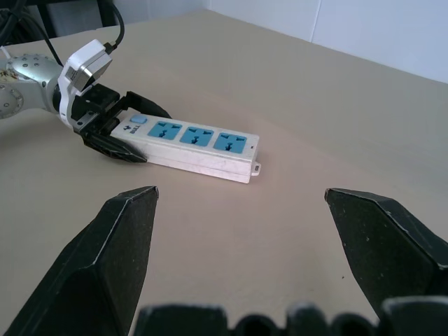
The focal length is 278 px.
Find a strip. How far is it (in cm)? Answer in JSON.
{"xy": [193, 143], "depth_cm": 31.8}
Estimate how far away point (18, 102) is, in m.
0.327
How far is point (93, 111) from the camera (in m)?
0.322
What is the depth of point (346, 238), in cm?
8.9
